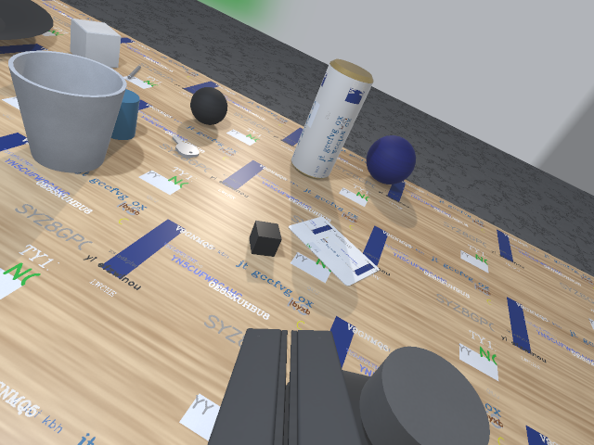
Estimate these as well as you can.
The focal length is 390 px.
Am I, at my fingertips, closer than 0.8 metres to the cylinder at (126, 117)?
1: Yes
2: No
1
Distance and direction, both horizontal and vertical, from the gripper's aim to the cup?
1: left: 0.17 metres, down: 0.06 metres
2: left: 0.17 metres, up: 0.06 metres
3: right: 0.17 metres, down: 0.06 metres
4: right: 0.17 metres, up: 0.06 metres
2
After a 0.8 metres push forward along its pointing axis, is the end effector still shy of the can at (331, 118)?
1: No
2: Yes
1
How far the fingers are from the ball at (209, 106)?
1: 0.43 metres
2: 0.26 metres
1
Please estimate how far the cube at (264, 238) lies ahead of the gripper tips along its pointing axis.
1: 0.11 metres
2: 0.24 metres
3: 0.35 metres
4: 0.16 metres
2
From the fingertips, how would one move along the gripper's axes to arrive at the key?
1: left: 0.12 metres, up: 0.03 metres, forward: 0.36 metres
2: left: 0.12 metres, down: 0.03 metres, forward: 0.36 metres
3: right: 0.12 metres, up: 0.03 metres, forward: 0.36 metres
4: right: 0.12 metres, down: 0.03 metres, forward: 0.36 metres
1
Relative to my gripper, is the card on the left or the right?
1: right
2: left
1
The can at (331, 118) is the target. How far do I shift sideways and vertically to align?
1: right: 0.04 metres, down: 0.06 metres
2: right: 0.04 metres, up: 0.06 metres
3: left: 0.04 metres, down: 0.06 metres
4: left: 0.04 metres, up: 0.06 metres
2
